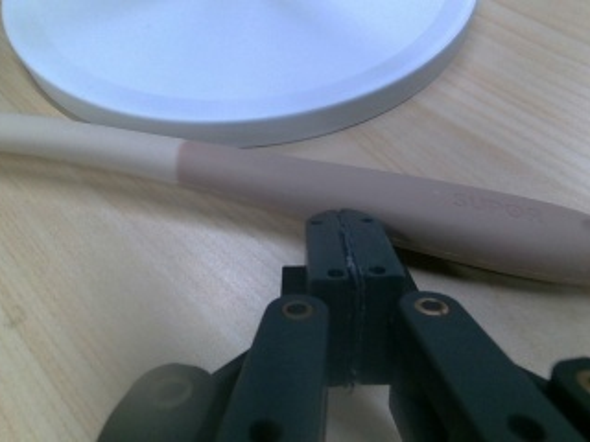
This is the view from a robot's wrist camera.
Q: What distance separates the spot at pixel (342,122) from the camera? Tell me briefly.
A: Depth: 136 millimetres.
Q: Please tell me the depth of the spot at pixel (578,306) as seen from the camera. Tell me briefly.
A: About 104 millimetres.
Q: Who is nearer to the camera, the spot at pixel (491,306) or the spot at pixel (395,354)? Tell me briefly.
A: The spot at pixel (395,354) is the nearer one.
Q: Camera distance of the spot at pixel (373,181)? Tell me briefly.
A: 93 millimetres.
